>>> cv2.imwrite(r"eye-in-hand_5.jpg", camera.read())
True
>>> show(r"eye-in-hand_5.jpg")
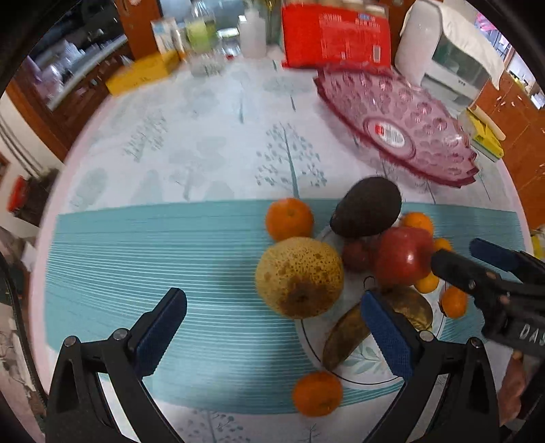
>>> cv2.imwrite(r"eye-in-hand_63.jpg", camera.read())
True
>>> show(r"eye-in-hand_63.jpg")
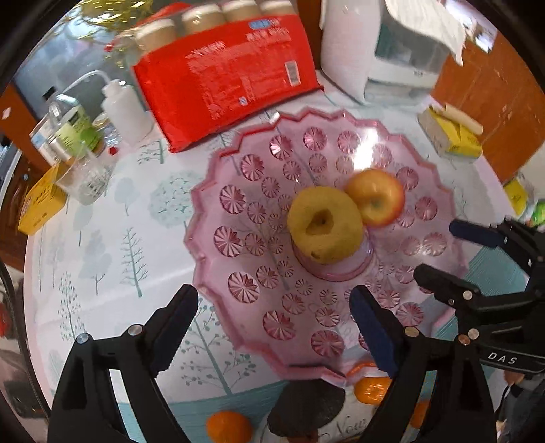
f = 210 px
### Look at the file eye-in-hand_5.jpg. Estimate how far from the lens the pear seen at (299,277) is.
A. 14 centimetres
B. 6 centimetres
A

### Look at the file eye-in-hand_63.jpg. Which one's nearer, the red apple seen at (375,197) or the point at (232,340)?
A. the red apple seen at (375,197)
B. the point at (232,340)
B

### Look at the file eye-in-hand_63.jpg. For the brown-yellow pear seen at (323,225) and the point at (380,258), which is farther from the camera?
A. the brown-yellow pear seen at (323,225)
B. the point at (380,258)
B

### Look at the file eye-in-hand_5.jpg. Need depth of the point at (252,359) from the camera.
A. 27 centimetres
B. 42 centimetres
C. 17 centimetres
C

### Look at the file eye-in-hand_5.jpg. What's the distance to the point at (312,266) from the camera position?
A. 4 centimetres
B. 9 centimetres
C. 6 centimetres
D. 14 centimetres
D

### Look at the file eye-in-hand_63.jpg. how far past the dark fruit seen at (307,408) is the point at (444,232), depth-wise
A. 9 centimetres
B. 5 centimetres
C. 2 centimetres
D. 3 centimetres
B

